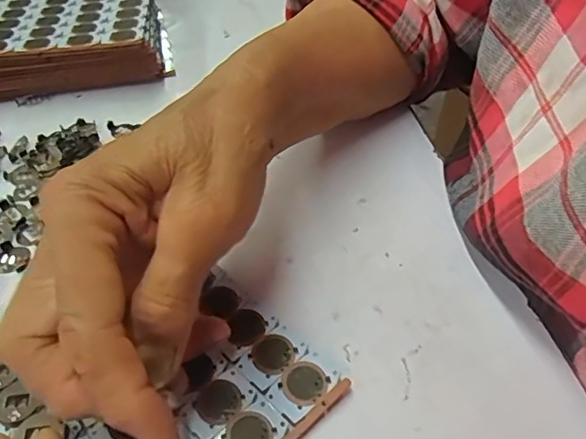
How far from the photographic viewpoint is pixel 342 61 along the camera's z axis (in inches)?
10.73

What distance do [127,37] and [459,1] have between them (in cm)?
21.0

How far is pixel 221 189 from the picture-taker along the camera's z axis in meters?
0.176

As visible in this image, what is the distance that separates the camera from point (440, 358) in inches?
8.99

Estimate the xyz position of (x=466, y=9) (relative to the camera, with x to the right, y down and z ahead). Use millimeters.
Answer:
(96, -118, 305)

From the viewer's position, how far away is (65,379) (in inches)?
6.96

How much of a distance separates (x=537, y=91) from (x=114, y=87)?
27.6 centimetres

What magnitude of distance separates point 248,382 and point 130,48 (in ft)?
0.801

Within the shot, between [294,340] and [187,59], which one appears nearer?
[294,340]

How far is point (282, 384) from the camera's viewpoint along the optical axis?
215mm

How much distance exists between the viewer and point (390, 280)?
258 millimetres

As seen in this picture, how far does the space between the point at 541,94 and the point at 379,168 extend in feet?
0.347

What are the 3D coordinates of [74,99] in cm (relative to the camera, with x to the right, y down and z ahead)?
(-15.9, -8.7, 36.5)

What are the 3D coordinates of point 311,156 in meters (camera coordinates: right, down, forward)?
(0.010, -0.038, 0.317)

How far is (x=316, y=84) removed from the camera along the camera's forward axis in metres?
0.259

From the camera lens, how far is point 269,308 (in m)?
0.240

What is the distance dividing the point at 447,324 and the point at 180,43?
309mm

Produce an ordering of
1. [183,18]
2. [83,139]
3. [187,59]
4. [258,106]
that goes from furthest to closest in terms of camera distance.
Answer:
[183,18] → [187,59] → [83,139] → [258,106]

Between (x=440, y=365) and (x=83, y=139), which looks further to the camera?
(x=83, y=139)

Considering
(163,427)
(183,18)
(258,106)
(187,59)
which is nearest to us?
(163,427)

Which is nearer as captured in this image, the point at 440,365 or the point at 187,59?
the point at 440,365

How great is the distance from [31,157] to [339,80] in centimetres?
19.3

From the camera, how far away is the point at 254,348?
0.739 feet
